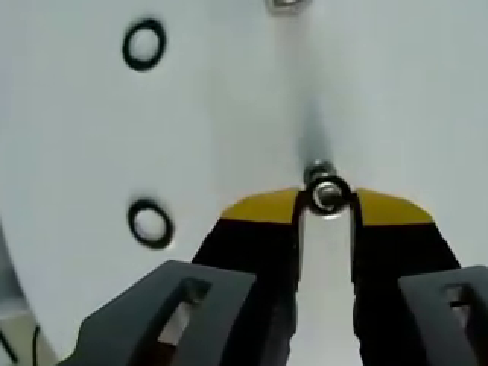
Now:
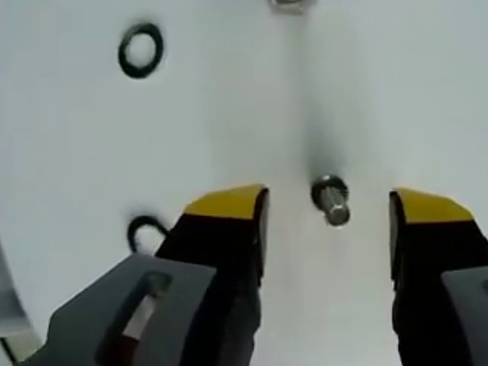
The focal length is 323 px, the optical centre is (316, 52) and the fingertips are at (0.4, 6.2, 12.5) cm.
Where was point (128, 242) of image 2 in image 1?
[128, 225]
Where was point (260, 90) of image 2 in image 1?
[257, 87]
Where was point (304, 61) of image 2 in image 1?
[299, 61]
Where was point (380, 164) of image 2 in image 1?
[367, 161]
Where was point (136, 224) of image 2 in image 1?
[136, 208]
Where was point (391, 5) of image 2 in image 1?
[383, 8]
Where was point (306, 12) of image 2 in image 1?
[301, 14]
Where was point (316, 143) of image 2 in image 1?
[310, 140]
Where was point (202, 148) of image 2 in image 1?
[202, 140]
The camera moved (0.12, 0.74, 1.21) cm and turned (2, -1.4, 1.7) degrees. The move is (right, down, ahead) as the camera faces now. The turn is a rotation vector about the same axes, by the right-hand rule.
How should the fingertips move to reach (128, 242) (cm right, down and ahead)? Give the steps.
Match in image 1: (128, 225)
Lens distortion: too large to triangulate
Depth ≈ 15.2 cm
Right of the camera ≈ -11.9 cm
Down from the camera ≈ 12.0 cm
From the fingertips = (right, down, depth) - fingertips = (-11.9, 12.0, 15.2) - (0.4, 6.2, 12.5) = (-12.3, 5.8, 2.7) cm
Between the fingers? no
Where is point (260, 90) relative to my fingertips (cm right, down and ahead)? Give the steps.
Match in image 1: (257, 87)
Lens distortion: small
Corrected for the turn = (257, 87) rotated by (-2, 1.4, -1.7) degrees = (266, 100)
Parallax in y = 100 - 90 = 10 px
Pixels from centre = 100 - 52 = 48 px
Depth = (focal length × move down - pixels from centre × move ahead) / parallax = (323 × 0.74 - 48 × 1.21) / 10 = (239.02 - 58.08) / 10 = 180.94 / 10 = 18.1 cm
Right of the camera = (x - centre x) × depth / focal length = (260 - 316) × 18.1 / 323 = -3.1 cm
Down from the camera = (y - centre y) × depth / focal length = (90 - 52) × 18.1 / 323 = 2.1 cm
From the fingertips = (right, down, depth) - fingertips = (-3.1, 2.1, 18.1) - (0.4, 6.2, 12.5) = (-3.5, -4.1, 5.6) cm
Between the fingers? no
